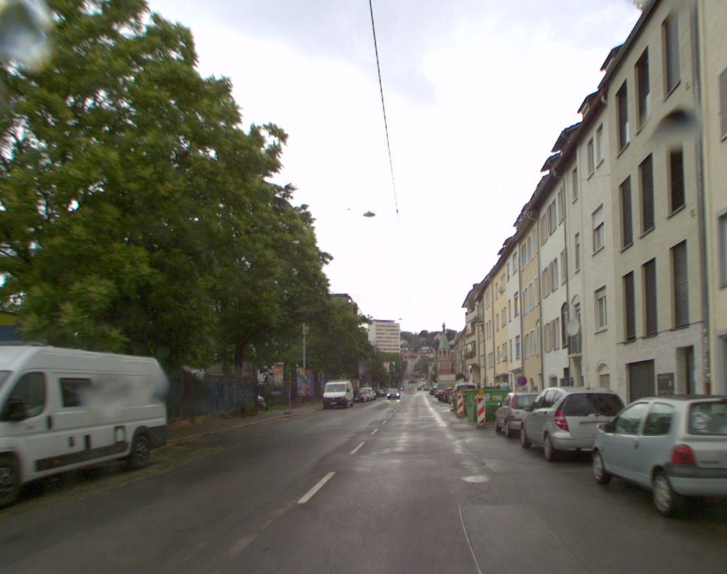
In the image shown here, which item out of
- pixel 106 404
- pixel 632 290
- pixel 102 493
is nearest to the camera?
pixel 102 493

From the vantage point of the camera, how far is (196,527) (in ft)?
20.6

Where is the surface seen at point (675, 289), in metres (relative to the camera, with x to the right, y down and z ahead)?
(9.02, 0.08, 15.56)

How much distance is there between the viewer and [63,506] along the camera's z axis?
26.0ft

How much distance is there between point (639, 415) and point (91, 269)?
39.9ft

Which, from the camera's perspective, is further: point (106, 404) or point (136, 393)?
point (136, 393)

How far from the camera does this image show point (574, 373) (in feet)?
86.9

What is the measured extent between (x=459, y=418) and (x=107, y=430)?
56.2 feet

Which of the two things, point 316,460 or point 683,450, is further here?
point 316,460

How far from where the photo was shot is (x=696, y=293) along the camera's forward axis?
14155mm

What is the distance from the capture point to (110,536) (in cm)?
622

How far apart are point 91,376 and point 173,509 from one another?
173 inches

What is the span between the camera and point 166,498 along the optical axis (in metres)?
8.16

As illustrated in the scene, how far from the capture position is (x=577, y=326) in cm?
2531

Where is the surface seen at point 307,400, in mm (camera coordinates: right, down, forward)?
(-5143, 10540, 51544)

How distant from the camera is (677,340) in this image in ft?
49.3

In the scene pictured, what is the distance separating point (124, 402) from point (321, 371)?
49.3 m

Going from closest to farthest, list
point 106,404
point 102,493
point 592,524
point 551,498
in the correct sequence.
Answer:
point 592,524 → point 551,498 → point 102,493 → point 106,404

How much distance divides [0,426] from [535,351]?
31822 millimetres

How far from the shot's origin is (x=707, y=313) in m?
13.7

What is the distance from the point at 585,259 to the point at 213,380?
19196mm

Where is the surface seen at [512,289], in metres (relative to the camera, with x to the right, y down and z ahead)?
(12.07, 0.28, 44.17)

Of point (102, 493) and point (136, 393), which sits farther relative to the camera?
point (136, 393)
